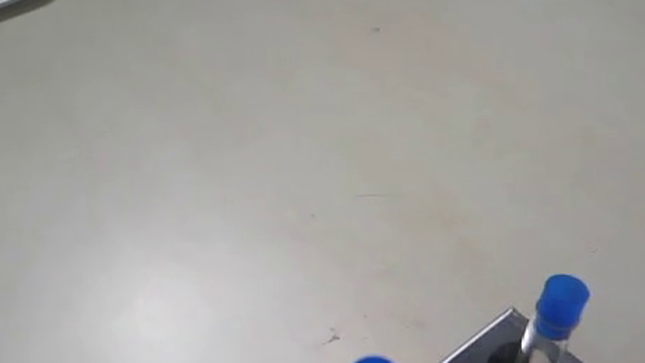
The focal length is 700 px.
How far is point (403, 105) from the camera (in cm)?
45.2
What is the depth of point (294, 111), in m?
0.459
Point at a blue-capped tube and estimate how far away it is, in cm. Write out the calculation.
Position in the image: (564, 298)
Opposite edges: (524, 331), (565, 348)
Size in pixels = √((565 - 524)² + (348 - 331)²) = 44 px
Real size ≈ 1.2 cm
Depth = focal length × real size / size in pixels = 700 × 1.2 / 44 = 19.1 cm
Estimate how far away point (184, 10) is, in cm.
56.8
